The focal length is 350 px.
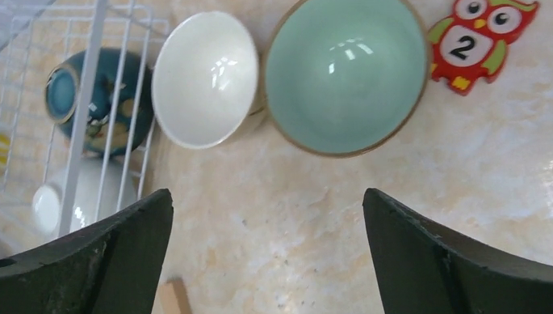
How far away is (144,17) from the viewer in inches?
16.87

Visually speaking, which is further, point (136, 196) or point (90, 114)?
point (136, 196)

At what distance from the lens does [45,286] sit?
0.066 m

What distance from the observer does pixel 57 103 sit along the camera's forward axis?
350 mm

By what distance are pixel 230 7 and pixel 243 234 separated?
0.233 meters

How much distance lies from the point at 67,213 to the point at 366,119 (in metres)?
0.263

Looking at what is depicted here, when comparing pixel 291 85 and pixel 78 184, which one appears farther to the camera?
pixel 78 184

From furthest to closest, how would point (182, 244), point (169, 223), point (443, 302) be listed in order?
point (182, 244) → point (169, 223) → point (443, 302)

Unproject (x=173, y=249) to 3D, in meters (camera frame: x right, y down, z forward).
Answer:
(-0.115, 0.103, 0.392)

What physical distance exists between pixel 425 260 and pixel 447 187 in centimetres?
18.8

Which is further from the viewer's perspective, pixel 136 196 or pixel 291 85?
pixel 136 196

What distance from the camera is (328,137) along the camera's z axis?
0.848 feet

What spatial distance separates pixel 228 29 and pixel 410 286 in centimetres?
25.7

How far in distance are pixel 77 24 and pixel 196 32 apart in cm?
29.7

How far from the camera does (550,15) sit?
228mm

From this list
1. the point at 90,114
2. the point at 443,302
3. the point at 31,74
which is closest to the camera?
the point at 443,302

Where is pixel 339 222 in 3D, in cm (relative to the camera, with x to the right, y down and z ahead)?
(5.3, 5.6, 29.7)

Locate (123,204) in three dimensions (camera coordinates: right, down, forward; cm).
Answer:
(-16.2, 5.0, 37.0)

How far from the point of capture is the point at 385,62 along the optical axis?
25.9cm

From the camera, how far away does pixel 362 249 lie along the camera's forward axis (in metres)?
0.287

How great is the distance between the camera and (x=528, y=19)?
21.8cm

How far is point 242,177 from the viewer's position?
347mm

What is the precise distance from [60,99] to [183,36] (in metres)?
0.146
